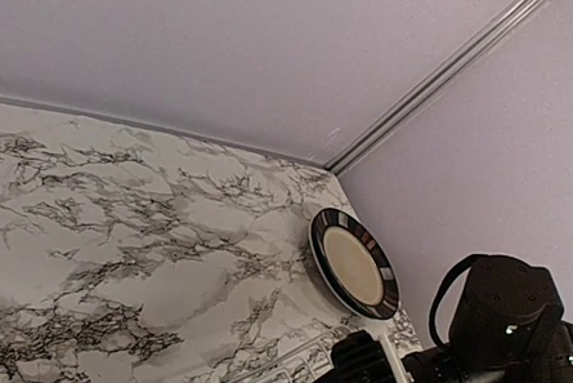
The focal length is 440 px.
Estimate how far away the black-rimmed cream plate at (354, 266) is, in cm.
75.8
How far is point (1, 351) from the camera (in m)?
0.326
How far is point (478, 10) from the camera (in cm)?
67.2
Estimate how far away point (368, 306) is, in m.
0.684
